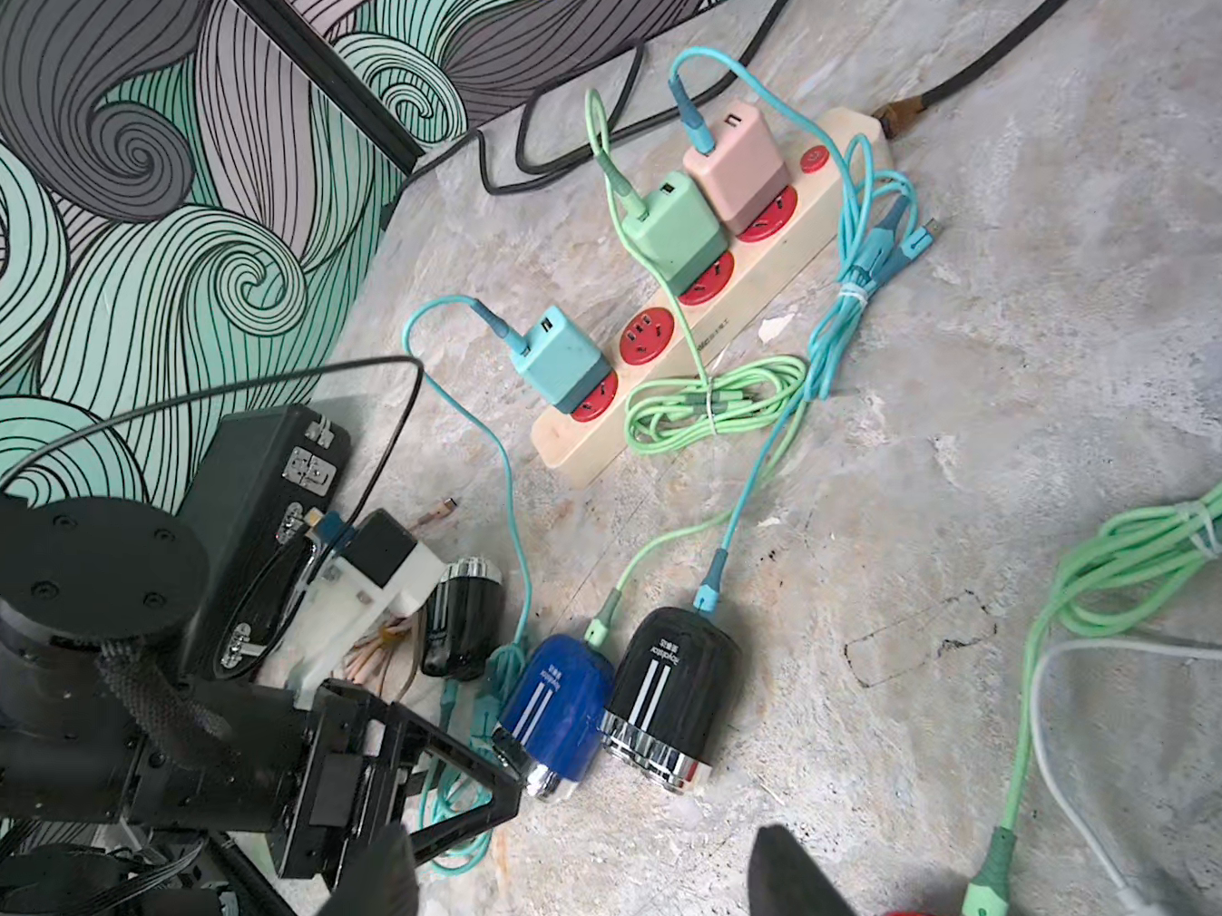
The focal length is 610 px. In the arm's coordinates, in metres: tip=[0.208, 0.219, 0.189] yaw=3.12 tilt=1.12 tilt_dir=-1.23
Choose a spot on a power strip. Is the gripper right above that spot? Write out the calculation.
Power strip: at (722, 318)
Where the gripper would land: (874, 886)
Offset right in the image ≈ -0.015 m
Offset up in the image ≈ 0.264 m
Image right, in the arm's axes = (cos(yaw), sin(yaw)) = (cos(3.12), sin(3.12)) = (-1.000, 0.022)
Image up, in the arm's axes = (-sin(yaw), cos(yaw)) = (-0.022, -1.000)
Move = offset right × image right + offset up × image up = -0.015 × (-1.000, 0.022) + 0.264 × (-0.022, -1.000) = (0.009, -0.264) m
New position = tip + move = (0.208, 0.219) + (0.009, -0.264) = (0.217, -0.045) m
Length of the move = √(0.009² + (-0.264)²) = 0.264 m
Lined up (within 0.02 m)? 0.264 ≥ 0.02, so no
